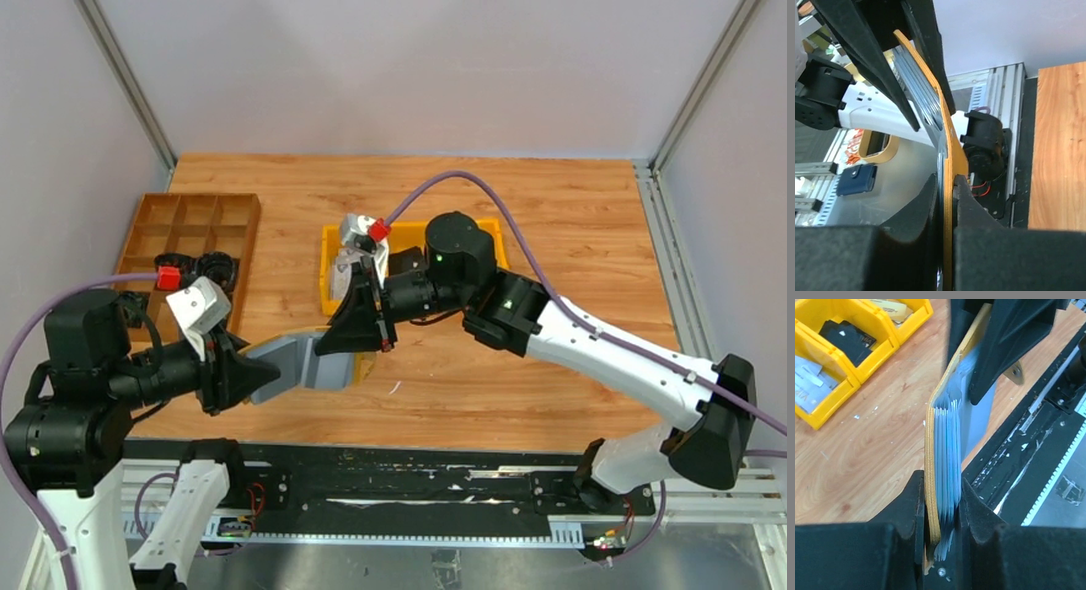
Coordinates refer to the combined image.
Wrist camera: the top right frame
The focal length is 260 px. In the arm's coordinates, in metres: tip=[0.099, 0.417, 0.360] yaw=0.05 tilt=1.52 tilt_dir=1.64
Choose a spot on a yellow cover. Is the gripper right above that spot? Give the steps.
Yellow cover: pixel (948, 184)
Where the gripper would land: (1034, 283)
Offset right in the image ≈ 0.011 m (as if seen from straight overhead; perspective puts the point's pixel left of the landing spot)
Offset up in the image ≈ -0.019 m (as if seen from straight overhead; perspective puts the point's pixel above the landing spot)
Image right, in the arm's axes = (cos(yaw), sin(yaw)) = (cos(0.05), sin(0.05)) = (0.999, 0.050)
Image up, in the arm's axes = (-sin(yaw), cos(yaw)) = (-0.050, 0.999)
Move = offset right × image right + offset up × image up = 0.011 × (0.999, 0.050) + (-0.019) × (-0.050, 0.999) = (0.012, -0.018) m
New position = tip + move = (0.099, 0.417) + (0.012, -0.018) = (0.111, 0.399) m
Length of the move = √(0.012² + (-0.018)²) = 0.022 m
Lined up (within 0.02 m)? 0.022 ≥ 0.02, so no
